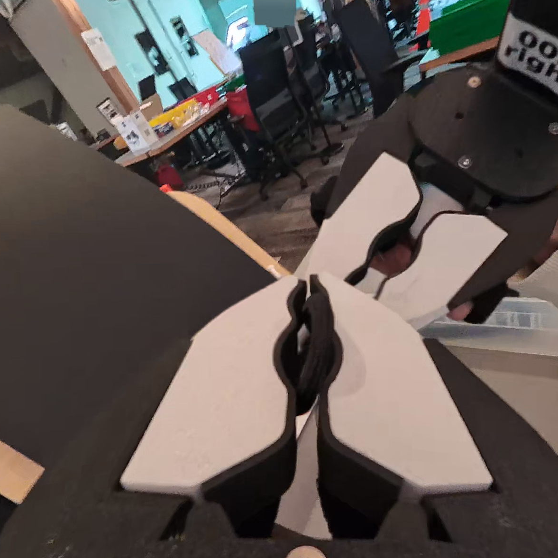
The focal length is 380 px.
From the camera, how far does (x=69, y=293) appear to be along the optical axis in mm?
381

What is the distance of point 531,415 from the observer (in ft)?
1.213

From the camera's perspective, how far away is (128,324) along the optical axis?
38.3cm

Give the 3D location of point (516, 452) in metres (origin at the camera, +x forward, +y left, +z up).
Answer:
(0.062, -0.043, -0.031)

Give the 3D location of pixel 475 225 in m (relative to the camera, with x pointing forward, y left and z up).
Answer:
(0.154, -0.082, 0.021)

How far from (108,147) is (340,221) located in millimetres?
4621

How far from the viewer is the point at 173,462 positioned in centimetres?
6.6

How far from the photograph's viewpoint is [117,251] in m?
0.420

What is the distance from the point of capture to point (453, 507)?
55mm

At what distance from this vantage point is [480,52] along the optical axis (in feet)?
4.783

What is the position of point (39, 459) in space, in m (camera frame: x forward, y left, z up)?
(0.306, 0.184, -0.142)

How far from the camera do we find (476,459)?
0.062m

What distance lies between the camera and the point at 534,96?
0.536 feet
